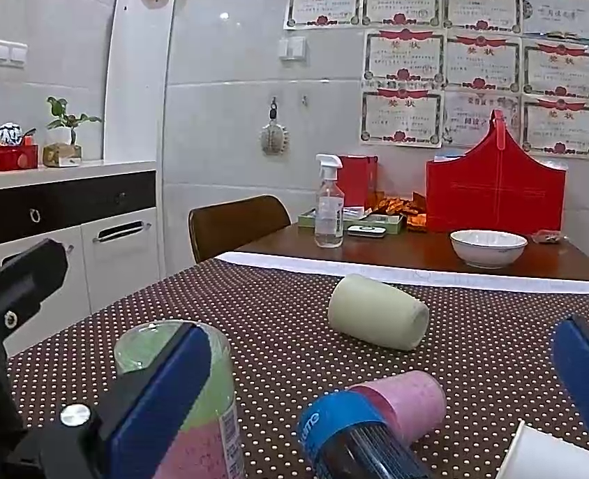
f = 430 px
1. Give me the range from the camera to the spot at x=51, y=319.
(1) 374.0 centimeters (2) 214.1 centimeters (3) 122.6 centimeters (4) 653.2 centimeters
(3) 122.6 centimeters
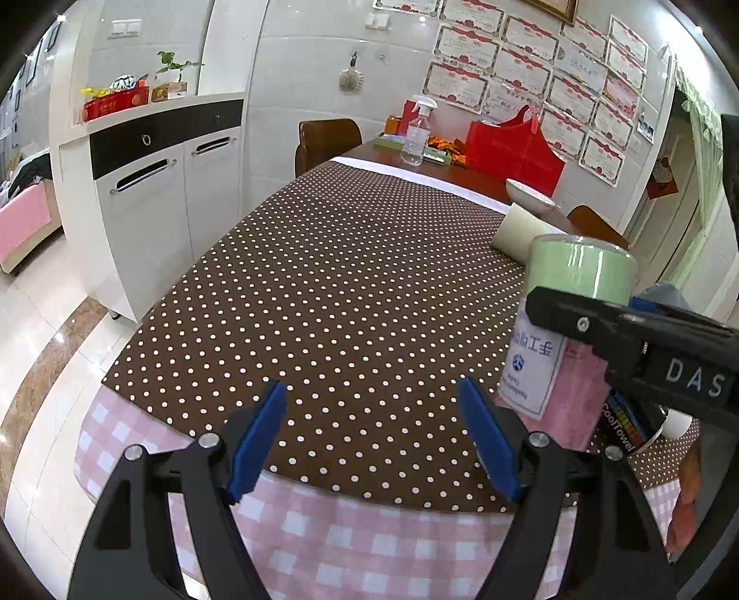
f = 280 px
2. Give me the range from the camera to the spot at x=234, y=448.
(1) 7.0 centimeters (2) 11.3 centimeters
(1) 7.0 centimeters
